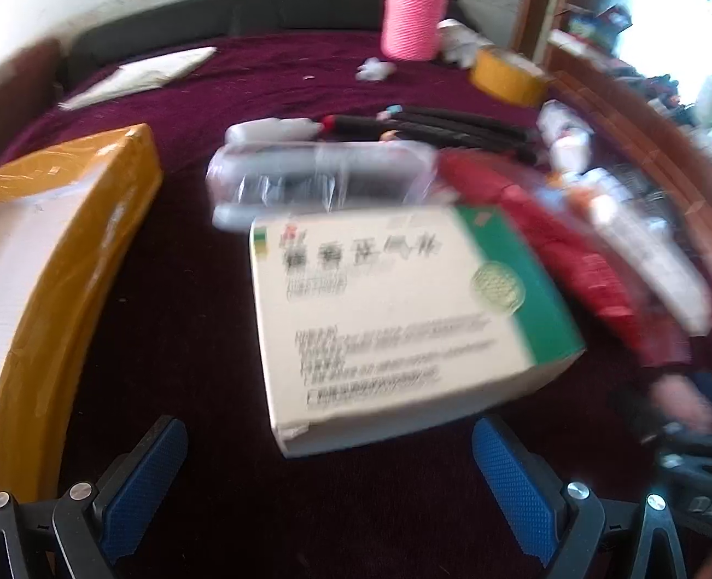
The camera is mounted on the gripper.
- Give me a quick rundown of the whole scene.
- A cream and green box with Chinese writing sits on a dark purplish-red cloth, between two black gripper fingers with blue pads. Behind it are a clear plastic case, some dark pens and a red packet, with a yellow tape roll and a bright pink cylinder further back. Something edged in shiny yellow-brown tape is on the left, and the right side is cluttered and blurry.
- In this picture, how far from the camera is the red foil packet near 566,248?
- 13.3 cm
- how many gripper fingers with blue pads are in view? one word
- Two
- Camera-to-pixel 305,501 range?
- 9.5 cm
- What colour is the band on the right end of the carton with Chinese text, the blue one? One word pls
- Green
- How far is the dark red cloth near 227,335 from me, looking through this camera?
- 12.9 cm
